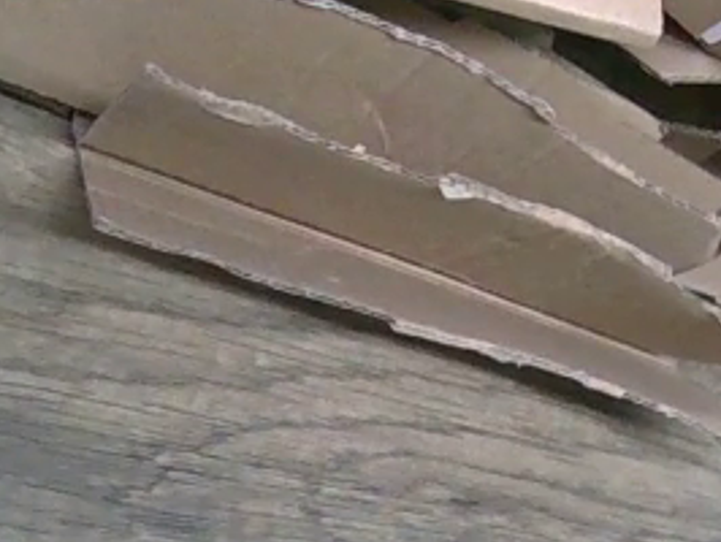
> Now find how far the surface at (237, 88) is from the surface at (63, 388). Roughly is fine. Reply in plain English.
approx 3 inches
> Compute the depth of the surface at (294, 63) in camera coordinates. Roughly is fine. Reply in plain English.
It's about 8 inches away.
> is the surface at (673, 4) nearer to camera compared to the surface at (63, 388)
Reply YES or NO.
NO
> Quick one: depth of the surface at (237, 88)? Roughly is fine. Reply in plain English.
Roughly 8 inches.
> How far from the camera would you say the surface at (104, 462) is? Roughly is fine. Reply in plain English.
Close to 8 inches.
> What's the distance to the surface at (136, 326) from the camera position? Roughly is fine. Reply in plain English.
Its depth is about 9 inches.
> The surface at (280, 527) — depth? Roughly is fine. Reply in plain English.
Somewhere near 9 inches.
